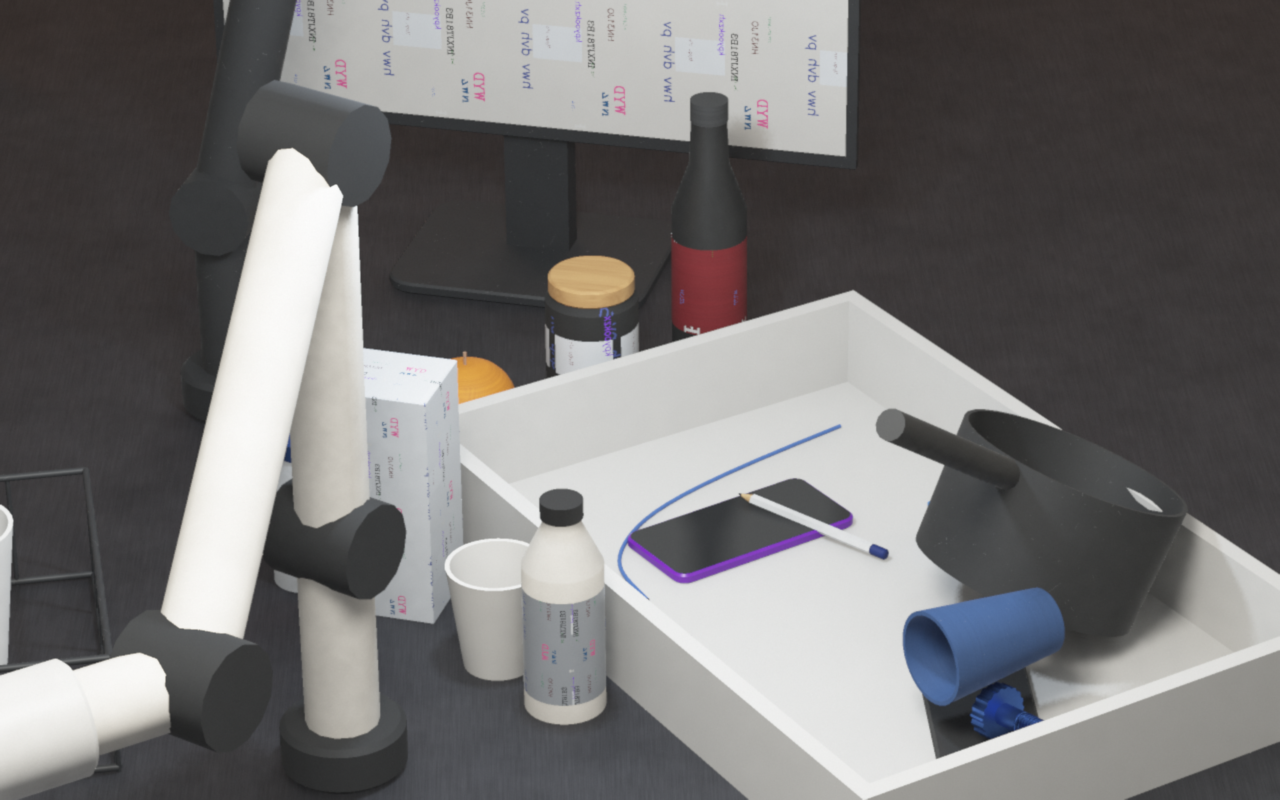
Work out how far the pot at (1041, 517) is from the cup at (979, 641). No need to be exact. Around 12 cm
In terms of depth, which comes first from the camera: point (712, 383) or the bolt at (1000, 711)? The bolt at (1000, 711)
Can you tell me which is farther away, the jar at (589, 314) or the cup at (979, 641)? The jar
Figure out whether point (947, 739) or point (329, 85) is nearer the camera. Point (947, 739)
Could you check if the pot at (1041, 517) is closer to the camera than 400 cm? Yes
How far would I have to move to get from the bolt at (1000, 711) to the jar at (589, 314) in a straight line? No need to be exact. Around 55 cm
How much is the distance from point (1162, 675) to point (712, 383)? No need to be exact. Around 49 cm
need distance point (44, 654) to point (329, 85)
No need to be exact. Around 70 cm
